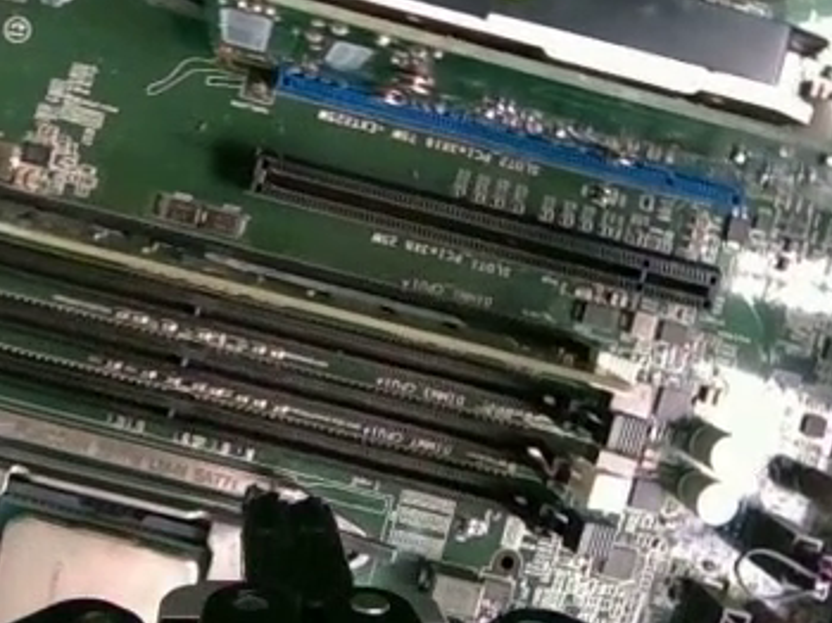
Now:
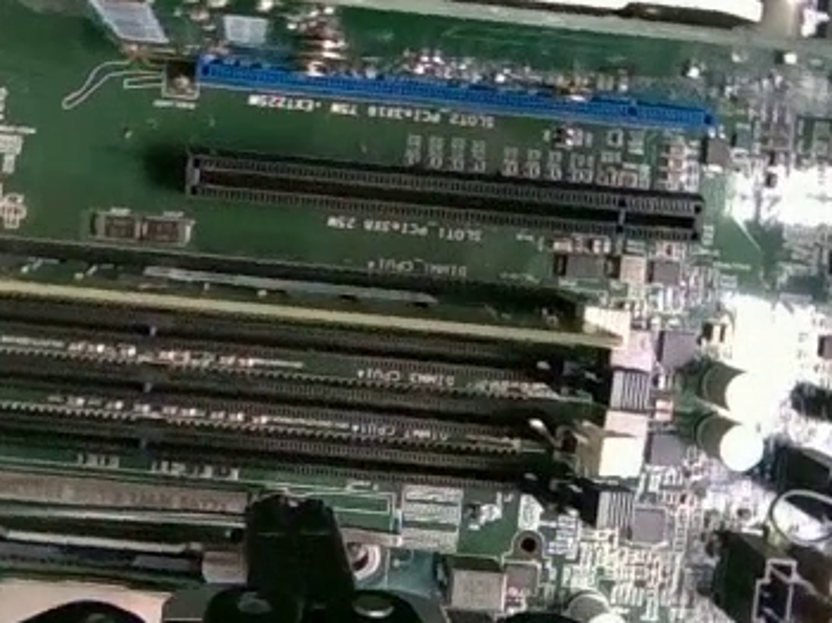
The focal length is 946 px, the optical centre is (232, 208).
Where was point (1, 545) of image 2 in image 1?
[24, 487]
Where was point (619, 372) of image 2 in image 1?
[619, 416]
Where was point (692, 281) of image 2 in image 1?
[696, 345]
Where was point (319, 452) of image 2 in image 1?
[330, 447]
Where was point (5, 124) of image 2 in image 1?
[91, 100]
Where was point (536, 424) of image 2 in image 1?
[533, 452]
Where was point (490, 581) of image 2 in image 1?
[468, 590]
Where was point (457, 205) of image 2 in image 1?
[495, 241]
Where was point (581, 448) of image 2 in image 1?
[572, 481]
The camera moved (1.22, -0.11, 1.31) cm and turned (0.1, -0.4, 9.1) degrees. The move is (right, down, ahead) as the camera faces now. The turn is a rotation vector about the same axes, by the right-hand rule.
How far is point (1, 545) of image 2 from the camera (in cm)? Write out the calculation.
Same point in image 1: (24, 487)
Lens distortion: small
Corrected for the turn = (24, 487) rotated by (-0.1, 0.4, -9.1) degrees = (78, 517)
Parallax in x = 78 - 1 = 77 px
Pixels from centre = 78 - 232 = -154 px
Depth = (focal length · move right - pixels from centre · move ahead) / parallax = (946 · 1.22 - (-154) · 1.31) / 77 = (1154.12 - (-201.74)) / 77 = 1355.86 / 77 = 17.6 cm
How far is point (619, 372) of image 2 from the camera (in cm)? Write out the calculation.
Same point in image 1: (619, 416)
Lens distortion: small
Corrected for the turn = (619, 416) rotated by (-0.1, 0.4, -9.1) degrees = (655, 354)
Parallax in x = 655 - 619 = 36 px
Pixels from centre = 655 - 232 = 423 px
Depth = (focal length · move right - pixels from centre · move ahead) / parallax = (946 · 1.22 - 423 · 1.31) / 36 = (1154.12 - 554.13) / 36 = 599.99 / 36 = 16.7 cm
